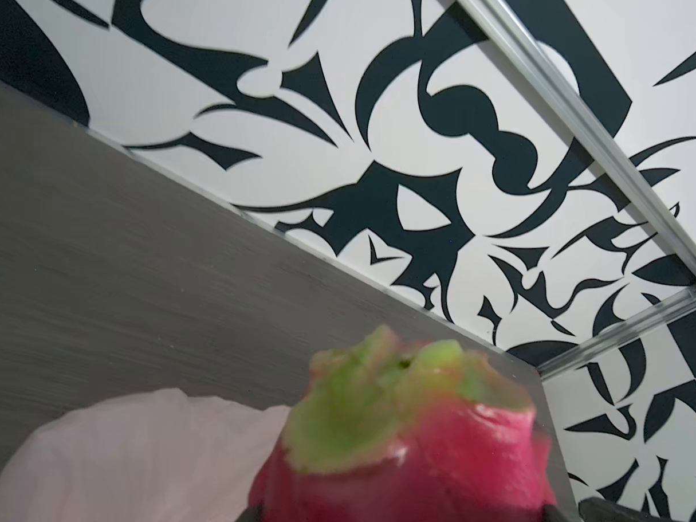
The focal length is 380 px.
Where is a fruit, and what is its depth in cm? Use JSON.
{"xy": [404, 517], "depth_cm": 7.0}
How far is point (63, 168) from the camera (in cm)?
43.8
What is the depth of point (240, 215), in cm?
58.2
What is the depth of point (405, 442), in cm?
7.3
